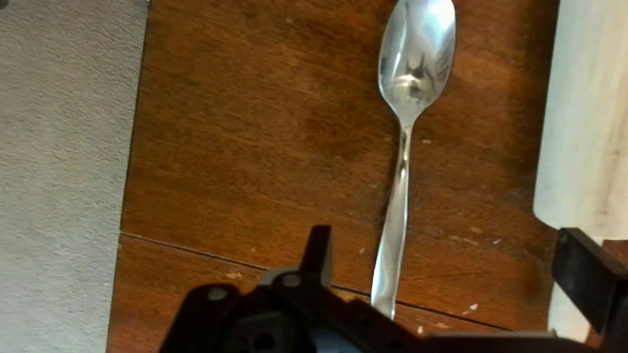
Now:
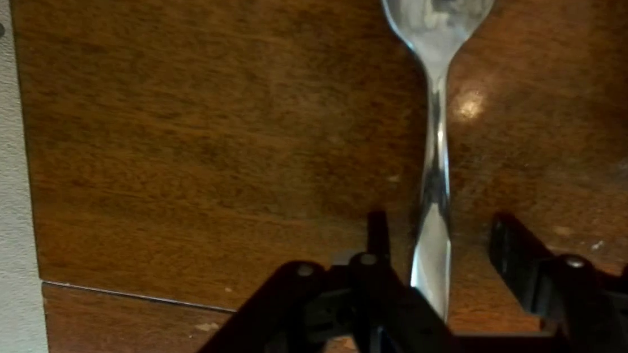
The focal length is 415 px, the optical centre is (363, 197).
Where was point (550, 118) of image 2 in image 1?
[472, 159]
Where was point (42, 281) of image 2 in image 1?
[121, 232]
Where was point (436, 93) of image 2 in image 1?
[405, 137]
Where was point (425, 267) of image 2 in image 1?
[387, 245]
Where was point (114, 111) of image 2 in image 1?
[198, 123]
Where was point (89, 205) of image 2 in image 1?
[167, 182]
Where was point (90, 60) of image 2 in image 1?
[189, 90]
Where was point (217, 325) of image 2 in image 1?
[240, 274]
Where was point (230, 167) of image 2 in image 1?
[268, 167]
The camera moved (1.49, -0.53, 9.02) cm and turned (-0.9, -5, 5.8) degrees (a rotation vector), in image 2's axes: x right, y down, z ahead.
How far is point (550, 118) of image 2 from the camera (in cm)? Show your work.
In image 1: (472, 159)
Lens distortion: small
Corrected for the turn = (472, 159) rotated by (0.9, 5, -5.8) degrees = (507, 138)
Shift in x = 507 - 550 = -43 px
Pixels from centre = 507 - 363 = 144 px
Depth = (focal length × move right - pixels from centre × move ahead) / shift = (415 × 1.49 - 144 × 9.02) / (-43) = (618.35 - 1298.88) / (-43) = -680.53 / (-43) = 15.8 cm
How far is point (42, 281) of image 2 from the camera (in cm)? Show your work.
In image 1: (121, 232)
Lens distortion: small
Corrected for the turn = (121, 232) rotated by (0.9, 5, -5.8) degrees = (172, 245)
Shift in x = 172 - 42 = 130 px
Pixels from centre = 172 - 363 = -191 px
Depth = (focal length × move right - pixels from centre × move ahead) / shift = (415 × 1.49 - (-191) × 9.02) / 130 = (618.35 - (-1722.82)) / 130 = 2341.17 / 130 = 18.0 cm
